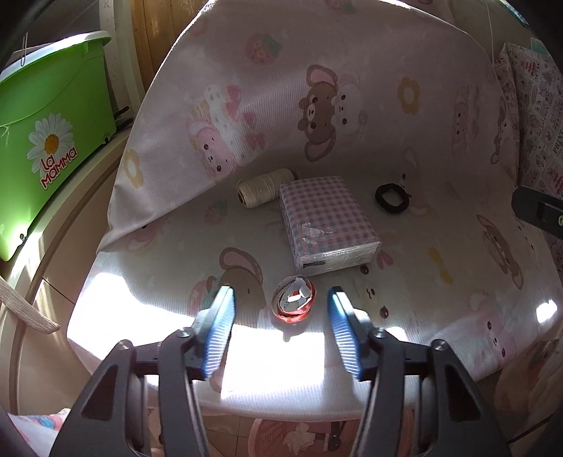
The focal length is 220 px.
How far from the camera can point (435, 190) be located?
20.0 centimetres

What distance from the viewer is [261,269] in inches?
5.80

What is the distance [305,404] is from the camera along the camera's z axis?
88 mm

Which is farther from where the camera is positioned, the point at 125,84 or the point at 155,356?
the point at 125,84

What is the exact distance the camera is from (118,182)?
16.0 centimetres

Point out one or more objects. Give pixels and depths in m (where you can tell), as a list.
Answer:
- black hair tie (391, 198)
- green storage box (53, 140)
- cushioned seat (405, 105): 0.153 m
- pink basket (267, 436)
- checked tissue pack (327, 224): 0.134 m

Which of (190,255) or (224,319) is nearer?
(224,319)

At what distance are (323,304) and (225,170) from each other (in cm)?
13.1

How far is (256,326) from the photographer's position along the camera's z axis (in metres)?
0.120

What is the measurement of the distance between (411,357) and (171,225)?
19.8cm

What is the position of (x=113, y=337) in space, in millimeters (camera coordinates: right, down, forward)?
(-123, 75, 110)

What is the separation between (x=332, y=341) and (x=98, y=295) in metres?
0.187

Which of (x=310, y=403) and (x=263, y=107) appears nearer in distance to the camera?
(x=310, y=403)

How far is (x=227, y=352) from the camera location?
0.109 meters

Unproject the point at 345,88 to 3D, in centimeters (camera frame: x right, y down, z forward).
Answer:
(5.6, -12.5, 14.9)

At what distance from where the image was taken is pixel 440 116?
0.153 m

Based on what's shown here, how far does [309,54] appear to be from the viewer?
0.389ft

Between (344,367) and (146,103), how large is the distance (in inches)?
9.29
